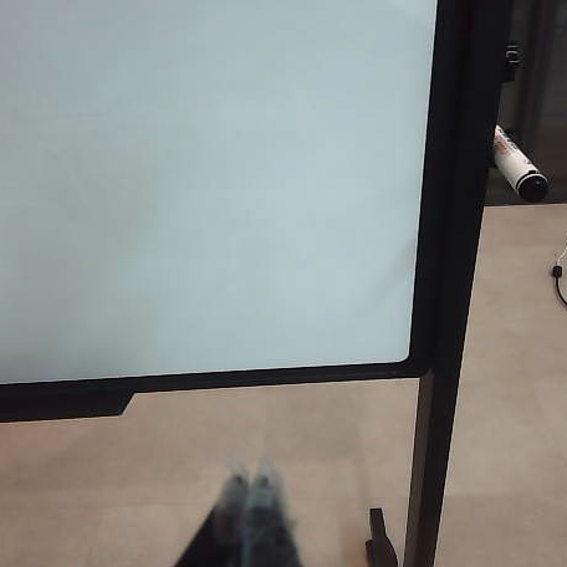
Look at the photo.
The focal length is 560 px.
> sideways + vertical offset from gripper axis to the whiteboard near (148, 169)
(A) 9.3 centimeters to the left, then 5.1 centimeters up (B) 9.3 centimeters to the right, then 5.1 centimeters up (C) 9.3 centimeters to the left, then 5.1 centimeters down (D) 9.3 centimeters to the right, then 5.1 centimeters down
(C)
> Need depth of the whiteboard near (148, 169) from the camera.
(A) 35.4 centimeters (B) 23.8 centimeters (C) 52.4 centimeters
(A)
